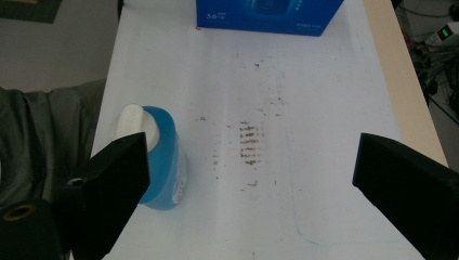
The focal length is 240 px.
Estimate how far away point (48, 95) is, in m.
0.50
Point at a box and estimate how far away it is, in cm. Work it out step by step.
Position in the image: (267, 16)
Edges: (197, 18), (331, 18)
Span in pixels = 331 − 197 = 134 px
Real span ≈ 24.2 cm
Distance = focal length × real span ÷ span in pixels = 240 × 24.2 ÷ 134 = 43.3 cm
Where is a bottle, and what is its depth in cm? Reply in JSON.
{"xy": [159, 157], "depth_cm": 19.2}
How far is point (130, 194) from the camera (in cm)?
8.0
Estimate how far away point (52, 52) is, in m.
1.15
